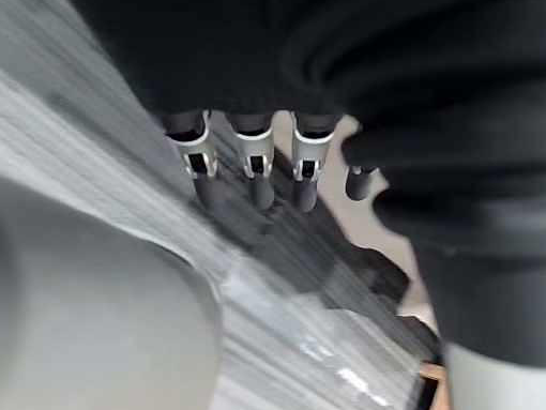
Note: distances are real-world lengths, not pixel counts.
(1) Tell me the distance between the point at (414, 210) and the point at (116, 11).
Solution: 7.2 cm.
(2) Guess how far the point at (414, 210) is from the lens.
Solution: 6.5 cm.
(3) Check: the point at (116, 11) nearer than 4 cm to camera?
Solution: No.
